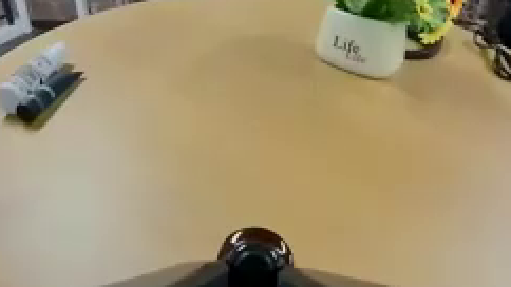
**Question:** Could you figure out which of the dark bottle at pixel (252, 266) and the flowerpot at pixel (360, 45) is farther away?
**Answer:** The flowerpot.

**Question:** How long is the flowerpot at pixel (360, 45) in reality? Roughly is fine.
**Answer:** About 0.13m.

**Question:** Across, is the flowerpot at pixel (360, 45) bigger than 0.05m?
**Answer:** Yes.

